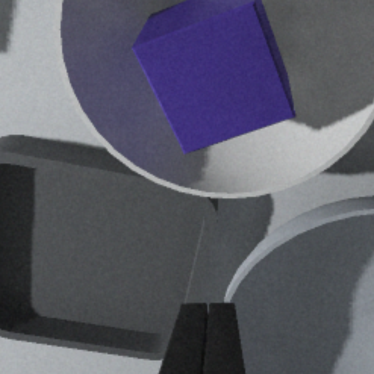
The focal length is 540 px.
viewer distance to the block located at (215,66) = 22.3 cm
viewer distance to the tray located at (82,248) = 35.6 cm
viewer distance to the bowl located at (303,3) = 25.8 cm
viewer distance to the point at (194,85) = 22.8 cm
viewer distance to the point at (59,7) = 23.6 cm
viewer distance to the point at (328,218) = 26.7 cm
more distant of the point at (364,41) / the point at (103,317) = the point at (103,317)
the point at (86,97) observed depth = 26.5 cm
